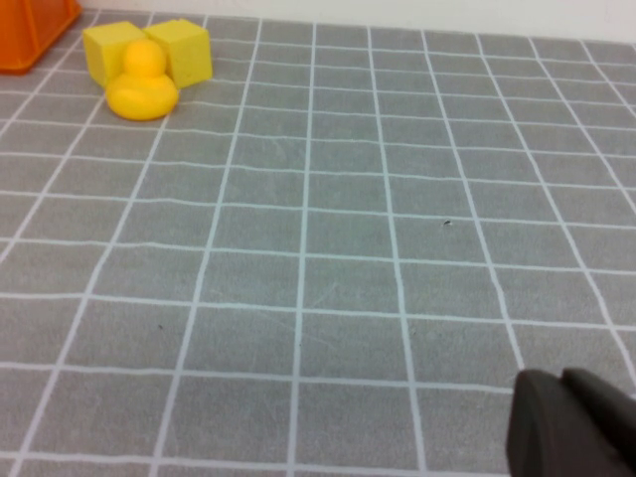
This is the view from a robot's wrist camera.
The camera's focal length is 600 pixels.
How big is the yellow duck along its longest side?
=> Approx. 2.2 inches
